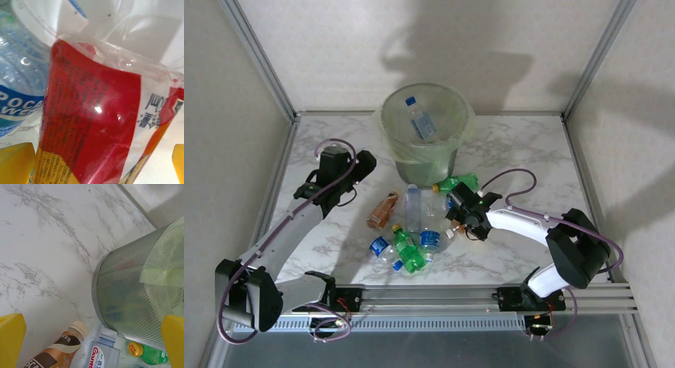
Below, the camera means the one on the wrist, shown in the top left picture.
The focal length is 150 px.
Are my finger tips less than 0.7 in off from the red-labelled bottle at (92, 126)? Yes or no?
No

